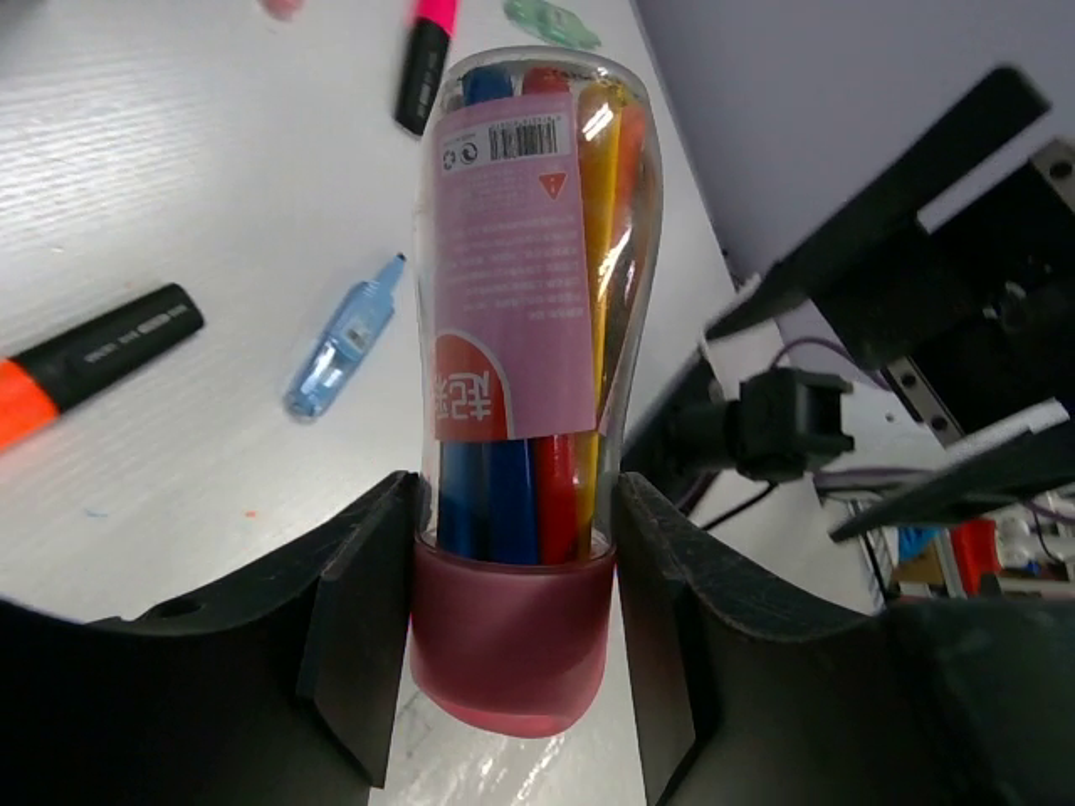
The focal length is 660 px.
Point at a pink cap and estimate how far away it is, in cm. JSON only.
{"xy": [509, 642], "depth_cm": 11.9}
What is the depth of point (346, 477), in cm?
35.6
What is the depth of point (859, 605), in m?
0.953
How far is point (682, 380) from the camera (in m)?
0.629
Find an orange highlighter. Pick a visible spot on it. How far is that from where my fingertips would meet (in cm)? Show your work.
Where the fingertips would meet: at (516, 484), depth ≈ 14.9 cm
Orange highlighter: at (76, 365), depth ≈ 25.4 cm
Forward = object depth − fingertip depth = 25.4 − 14.9 = 10.5 cm
Right of the fingertips ≈ -17.6 cm
Down from the fingertips ≈ -3.5 cm
Straight-line distance = √(forward² + right² + down²) = √(10.5² + (-17.6)² + (-3.5)²) = 20.8 cm
